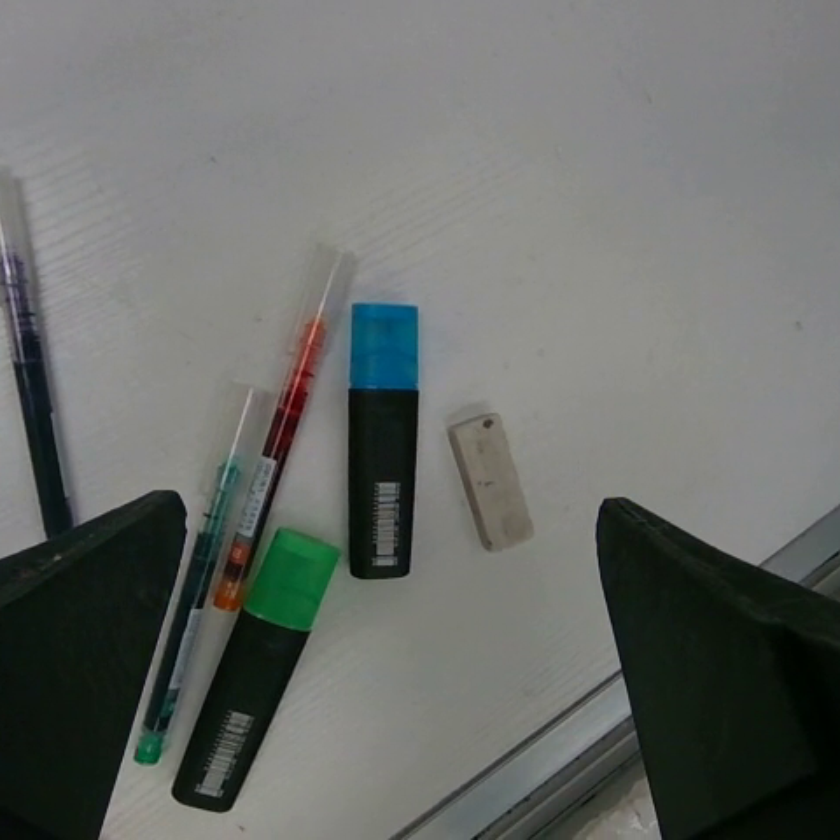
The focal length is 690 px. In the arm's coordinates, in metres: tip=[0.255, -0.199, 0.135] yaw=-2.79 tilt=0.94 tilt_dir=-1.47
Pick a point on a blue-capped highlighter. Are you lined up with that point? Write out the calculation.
Blue-capped highlighter: at (382, 464)
Going straight down, the gripper lands at: (298, 480)
Gap right in the image ≈ 0.030 m
Gap up in the image ≈ 0.006 m
Image right, in the arm's axes = (cos(yaw), sin(yaw)) = (cos(-2.79), sin(-2.79)) = (-0.939, -0.344)
Image up, in the arm's axes = (-sin(yaw), cos(yaw)) = (0.344, -0.939)
Move = gap right × image right + gap up × image up = 0.030 × (-0.939, -0.344) + 0.006 × (0.344, -0.939) = (-0.026, -0.016) m
Goal = tip + move = (0.255, -0.199) + (-0.026, -0.016) = (0.229, -0.215) m
Length of the move = √((-0.026)² + (-0.016)²) = 0.031 m
Lined up (within 0.02 m)? 0.031 ≥ 0.02, so no
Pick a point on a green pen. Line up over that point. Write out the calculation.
Green pen: at (202, 587)
Going straight down, the gripper lands at: (298, 480)
Gap right in the image ≈ -0.035 m
Gap up in the image ≈ -0.038 m
Image right, in the arm's axes = (cos(yaw), sin(yaw)) = (cos(-2.79), sin(-2.79)) = (-0.939, -0.344)
Image up, in the arm's axes = (-sin(yaw), cos(yaw)) = (0.344, -0.939)
Move = gap right × image right + gap up × image up = -0.035 × (-0.939, -0.344) + (-0.038) × (0.344, -0.939) = (0.020, 0.048) m
Goal = tip + move = (0.255, -0.199) + (0.020, 0.048) = (0.275, -0.151) m
Length of the move = √(0.020² + 0.048²) = 0.052 m
Lined up before moving (within 0.02 m)? 0.052 ≥ 0.02, so no
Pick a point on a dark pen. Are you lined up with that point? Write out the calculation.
Dark pen: at (27, 359)
Going straight down, the gripper lands at: (298, 480)
Gap right in the image ≈ -0.093 m
Gap up in the image ≈ 0.043 m
Image right, in the arm's axes = (cos(yaw), sin(yaw)) = (cos(-2.79), sin(-2.79)) = (-0.939, -0.344)
Image up, in the arm's axes = (-sin(yaw), cos(yaw)) = (0.344, -0.939)
Move = gap right × image right + gap up × image up = -0.093 × (-0.939, -0.344) + 0.043 × (0.344, -0.939) = (0.102, -0.008) m
Goal = tip + move = (0.255, -0.199) + (0.102, -0.008) = (0.357, -0.207) m
Length of the move = √(0.102² + (-0.008)²) = 0.102 m
Lined up (within 0.02 m)? 0.102 ≥ 0.02, so no
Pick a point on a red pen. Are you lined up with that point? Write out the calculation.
Red pen: at (284, 429)
Going straight down, the gripper lands at: (298, 480)
Gap right in the image ≈ -0.006 m
Gap up in the image ≈ 0.019 m
Image right, in the arm's axes = (cos(yaw), sin(yaw)) = (cos(-2.79), sin(-2.79)) = (-0.939, -0.344)
Image up, in the arm's axes = (-sin(yaw), cos(yaw)) = (0.344, -0.939)
Move = gap right × image right + gap up × image up = -0.006 × (-0.939, -0.344) + 0.019 × (0.344, -0.939) = (0.012, -0.016) m
Goal = tip + move = (0.255, -0.199) + (0.012, -0.016) = (0.267, -0.215) m
Length of the move = √(0.012² + (-0.016)²) = 0.02000 m
Lined up (within 0.02 m)? 0.02000 ≥ 0.02, so no
